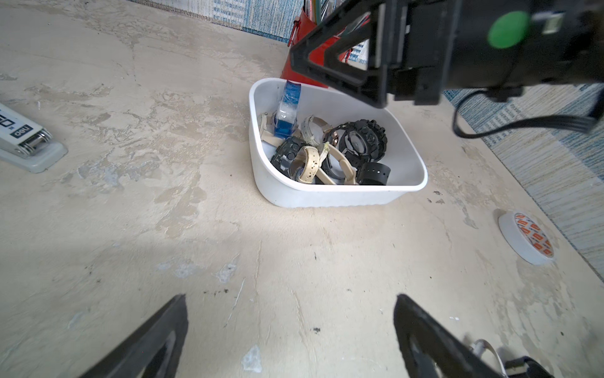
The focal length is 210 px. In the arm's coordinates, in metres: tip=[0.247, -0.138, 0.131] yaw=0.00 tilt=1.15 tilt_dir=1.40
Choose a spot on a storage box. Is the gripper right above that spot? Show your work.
Storage box: pixel (332, 105)
Where the gripper would land: (246, 327)
Gap right in the picture ≈ 0.087 m
Gap up in the picture ≈ 0.267 m
Picture right, in the arm's axes = (cos(yaw), sin(yaw)) = (cos(0.00), sin(0.00)) = (1.000, 0.000)
Picture up, in the arm's axes = (-sin(yaw), cos(yaw)) = (0.000, 1.000)
Move = gap right × picture right + gap up × picture up = 0.087 × (1.000, 0.000) + 0.267 × (0.000, 1.000) = (0.087, 0.267) m
Goal = tip + move = (0.247, -0.138) + (0.087, 0.267) = (0.334, 0.129) m
Distance to move = √(0.087² + 0.267²) = 0.281 m
Lined up (within 0.02 m)? 0.281 ≥ 0.02, so no
